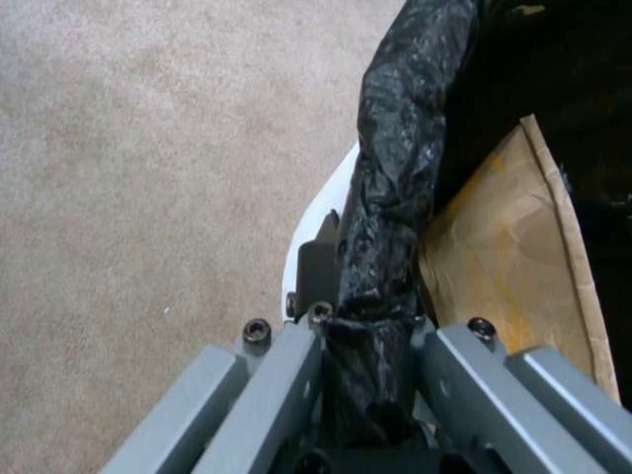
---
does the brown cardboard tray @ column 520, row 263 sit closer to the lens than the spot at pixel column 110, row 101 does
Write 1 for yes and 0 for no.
1
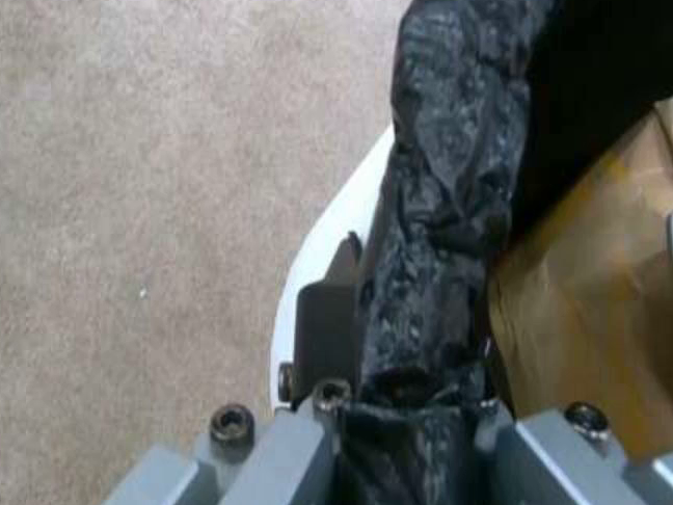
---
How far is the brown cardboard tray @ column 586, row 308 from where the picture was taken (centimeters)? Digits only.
15.4
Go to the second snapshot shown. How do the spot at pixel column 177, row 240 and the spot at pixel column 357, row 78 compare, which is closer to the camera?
spot at pixel column 177, row 240
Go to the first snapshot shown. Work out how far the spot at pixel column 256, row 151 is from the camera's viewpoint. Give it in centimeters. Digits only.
66.1
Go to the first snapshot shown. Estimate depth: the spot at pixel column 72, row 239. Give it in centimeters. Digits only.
46.0
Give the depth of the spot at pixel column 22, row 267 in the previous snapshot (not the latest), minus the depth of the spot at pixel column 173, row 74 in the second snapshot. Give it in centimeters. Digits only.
-20.3
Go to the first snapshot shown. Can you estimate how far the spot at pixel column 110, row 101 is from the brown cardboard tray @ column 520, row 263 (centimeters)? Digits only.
65.7
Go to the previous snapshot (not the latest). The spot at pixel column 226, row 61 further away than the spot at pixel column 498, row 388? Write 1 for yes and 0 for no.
1
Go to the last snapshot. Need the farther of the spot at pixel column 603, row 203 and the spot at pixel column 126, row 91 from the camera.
spot at pixel column 126, row 91
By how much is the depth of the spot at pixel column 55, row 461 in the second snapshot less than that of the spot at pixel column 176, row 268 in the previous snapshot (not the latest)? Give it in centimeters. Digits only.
8.5
